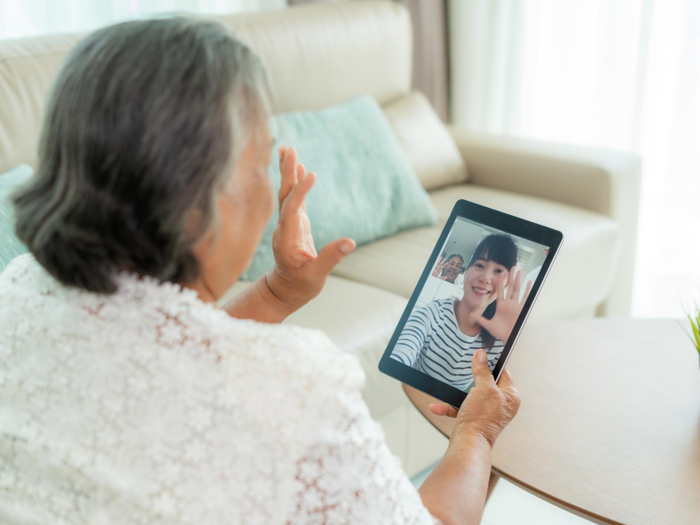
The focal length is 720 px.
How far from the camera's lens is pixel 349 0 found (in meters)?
2.44

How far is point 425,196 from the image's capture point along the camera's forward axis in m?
2.10

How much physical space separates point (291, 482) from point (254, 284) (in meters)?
0.47

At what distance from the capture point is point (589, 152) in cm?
228

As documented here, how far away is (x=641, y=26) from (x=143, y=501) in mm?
2609

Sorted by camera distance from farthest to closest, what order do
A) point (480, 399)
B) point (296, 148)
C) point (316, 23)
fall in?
point (316, 23) → point (296, 148) → point (480, 399)

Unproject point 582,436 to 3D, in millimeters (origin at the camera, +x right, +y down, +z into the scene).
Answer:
(342, 255, 1058)

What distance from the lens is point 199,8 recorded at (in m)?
2.37

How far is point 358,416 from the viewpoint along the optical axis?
2.12 ft

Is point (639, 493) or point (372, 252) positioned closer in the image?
point (639, 493)

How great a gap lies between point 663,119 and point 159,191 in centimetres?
253

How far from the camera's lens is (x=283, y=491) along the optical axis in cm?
61

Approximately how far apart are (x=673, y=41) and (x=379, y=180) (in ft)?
4.48

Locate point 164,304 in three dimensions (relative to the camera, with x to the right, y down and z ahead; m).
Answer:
(-0.16, 0.04, 0.63)

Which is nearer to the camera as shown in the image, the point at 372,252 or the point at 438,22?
the point at 372,252

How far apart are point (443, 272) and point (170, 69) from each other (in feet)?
1.78

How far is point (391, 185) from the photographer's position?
2.02 m

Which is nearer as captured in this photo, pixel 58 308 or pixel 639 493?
pixel 58 308

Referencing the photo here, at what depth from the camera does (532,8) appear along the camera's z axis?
9.57 feet

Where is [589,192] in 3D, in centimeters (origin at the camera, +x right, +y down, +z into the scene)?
(73, -22, 220)

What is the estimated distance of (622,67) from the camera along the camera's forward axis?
2.74 metres

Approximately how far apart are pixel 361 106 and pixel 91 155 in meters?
1.59

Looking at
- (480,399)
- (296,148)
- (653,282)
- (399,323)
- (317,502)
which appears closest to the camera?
(317,502)
